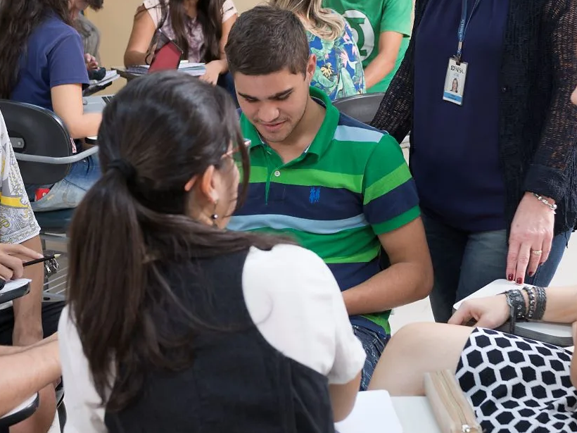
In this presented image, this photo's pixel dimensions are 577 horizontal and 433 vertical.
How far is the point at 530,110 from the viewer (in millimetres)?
2122

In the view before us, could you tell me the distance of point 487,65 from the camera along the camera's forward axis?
7.01 ft

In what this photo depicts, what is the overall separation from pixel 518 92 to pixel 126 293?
1.14 meters

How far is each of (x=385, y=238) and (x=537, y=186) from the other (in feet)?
1.05

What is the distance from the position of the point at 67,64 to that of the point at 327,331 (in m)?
2.33

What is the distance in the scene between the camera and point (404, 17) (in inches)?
186

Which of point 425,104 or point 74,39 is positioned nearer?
point 425,104

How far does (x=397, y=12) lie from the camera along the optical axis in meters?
4.70

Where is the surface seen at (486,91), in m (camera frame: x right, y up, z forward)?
(0.41, 0.26, 2.15)

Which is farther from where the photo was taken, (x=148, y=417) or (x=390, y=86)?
(x=390, y=86)

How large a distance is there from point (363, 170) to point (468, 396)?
1.87 feet

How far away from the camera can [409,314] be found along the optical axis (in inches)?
152

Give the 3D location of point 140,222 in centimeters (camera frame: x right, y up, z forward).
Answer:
(-17, -1, 125)

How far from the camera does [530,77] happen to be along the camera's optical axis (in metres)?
2.10

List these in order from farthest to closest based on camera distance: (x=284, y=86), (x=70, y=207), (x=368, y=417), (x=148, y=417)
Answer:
1. (x=70, y=207)
2. (x=284, y=86)
3. (x=368, y=417)
4. (x=148, y=417)

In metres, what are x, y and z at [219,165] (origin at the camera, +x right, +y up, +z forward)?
(-0.09, 0.06, 1.32)

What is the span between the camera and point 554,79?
2086mm

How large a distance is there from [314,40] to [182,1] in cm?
114

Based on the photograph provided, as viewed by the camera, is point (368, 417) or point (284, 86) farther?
point (284, 86)

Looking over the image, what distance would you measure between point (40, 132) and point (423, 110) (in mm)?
1319

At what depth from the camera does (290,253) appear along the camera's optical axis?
1254 millimetres

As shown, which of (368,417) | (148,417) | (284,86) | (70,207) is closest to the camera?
(148,417)

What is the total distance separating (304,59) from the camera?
211 centimetres
